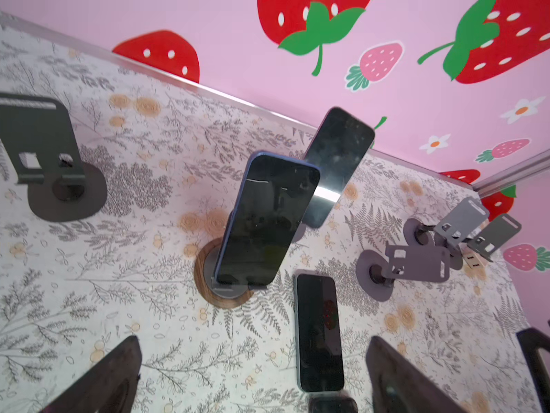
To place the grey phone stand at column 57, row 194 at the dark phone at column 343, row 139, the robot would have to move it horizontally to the right in the image.
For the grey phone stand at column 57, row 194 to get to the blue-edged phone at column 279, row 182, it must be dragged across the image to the right.
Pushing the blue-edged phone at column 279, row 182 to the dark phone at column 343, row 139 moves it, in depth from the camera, farther
